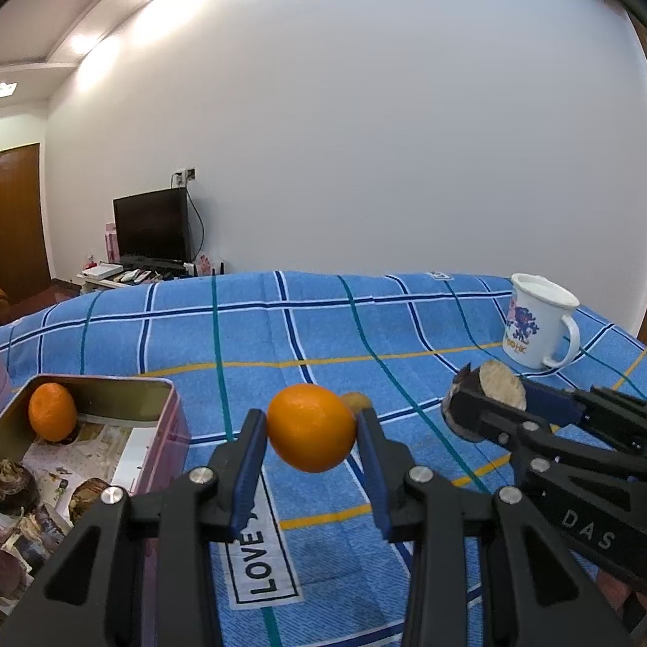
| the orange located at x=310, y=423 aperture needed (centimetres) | 3.8 |
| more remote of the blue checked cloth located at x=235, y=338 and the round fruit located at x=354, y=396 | blue checked cloth |
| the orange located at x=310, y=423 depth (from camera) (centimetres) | 11.3 |
